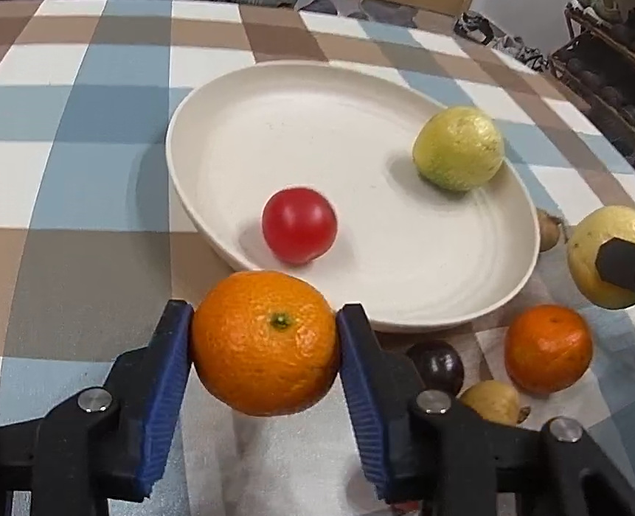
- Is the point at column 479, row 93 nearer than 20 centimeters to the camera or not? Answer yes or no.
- no
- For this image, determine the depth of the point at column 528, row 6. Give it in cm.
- about 225.3 centimeters
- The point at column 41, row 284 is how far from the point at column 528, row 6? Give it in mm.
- about 2957 millimeters
